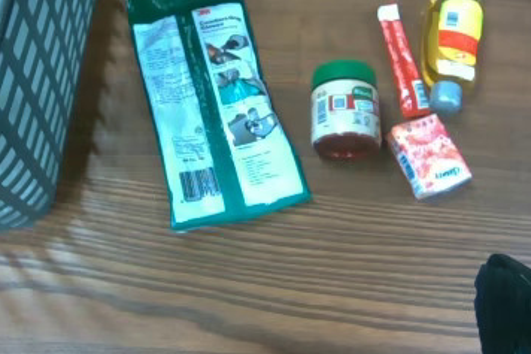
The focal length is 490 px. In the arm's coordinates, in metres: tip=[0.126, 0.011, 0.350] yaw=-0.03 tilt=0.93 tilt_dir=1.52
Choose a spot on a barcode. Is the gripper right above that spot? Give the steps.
Barcode: at (199, 181)
Where the gripper would land: (211, 344)
Offset right in the image ≈ -0.015 m
Offset up in the image ≈ 0.145 m
Image right, in the arm's axes = (cos(yaw), sin(yaw)) = (cos(-0.03), sin(-0.03)) = (1.000, -0.030)
Image up, in the arm's axes = (-sin(yaw), cos(yaw)) = (0.030, 1.000)
Move = offset right * image right + offset up * image up = -0.015 * (1.000, -0.030) + 0.145 * (0.030, 1.000) = (-0.011, 0.145) m
New position = tip + move = (0.126, 0.011) + (-0.011, 0.145) = (0.115, 0.156) m
Length of the move = sqrt((-0.011)^2 + 0.145^2) = 0.145 m
Lined up (within 0.02 m)? 0.145 >= 0.02, so no
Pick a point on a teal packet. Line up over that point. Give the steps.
Teal packet: at (234, 179)
Where the gripper would land: (211, 344)
Offset right in the image ≈ 0.021 m
Offset up in the image ≈ 0.147 m
Image right, in the arm's axes = (cos(yaw), sin(yaw)) = (cos(-0.03), sin(-0.03)) = (1.000, -0.030)
Image up, in the arm's axes = (-sin(yaw), cos(yaw)) = (0.030, 1.000)
Move = offset right * image right + offset up * image up = 0.021 * (1.000, -0.030) + 0.147 * (0.030, 1.000) = (0.025, 0.146) m
New position = tip + move = (0.126, 0.011) + (0.025, 0.146) = (0.151, 0.157) m
Length of the move = sqrt(0.025^2 + 0.146^2) = 0.148 m
Lined up before the move (within 0.02 m)? 0.148 >= 0.02, so no
